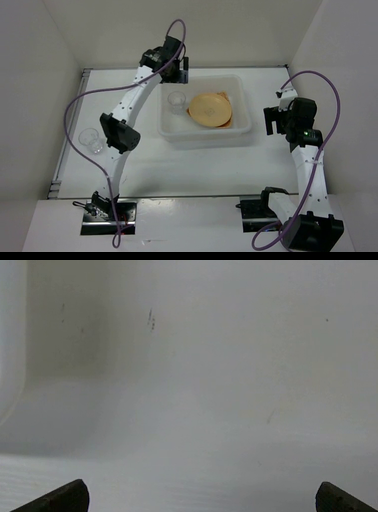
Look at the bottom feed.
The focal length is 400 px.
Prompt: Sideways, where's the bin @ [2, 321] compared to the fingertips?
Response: The TCP must translate sideways to align with the bin @ [2, 321], by 10.0 centimeters to the left.

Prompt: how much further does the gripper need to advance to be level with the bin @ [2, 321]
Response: The fingertips would come level with the bin @ [2, 321] after a forward move of 8.5 centimeters.

